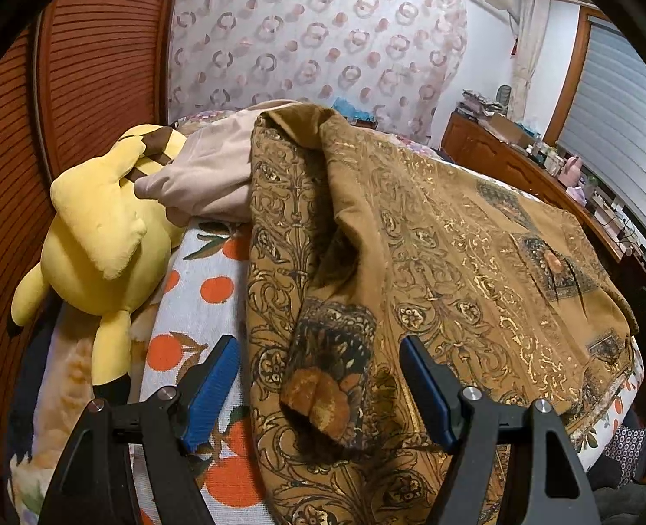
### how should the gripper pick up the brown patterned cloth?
pinch a loose fold or edge gently and lift slowly so the fabric doesn't snag or tear.

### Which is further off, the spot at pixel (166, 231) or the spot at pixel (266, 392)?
The spot at pixel (166, 231)

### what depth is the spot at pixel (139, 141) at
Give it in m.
About 0.325m

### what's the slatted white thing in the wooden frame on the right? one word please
blinds

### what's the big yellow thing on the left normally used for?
it's a plush toy, so it's for cuddling, playing with or decorating a bed.

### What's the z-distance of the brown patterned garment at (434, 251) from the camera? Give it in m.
About 0.187m

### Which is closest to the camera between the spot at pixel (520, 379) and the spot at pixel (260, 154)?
The spot at pixel (520, 379)

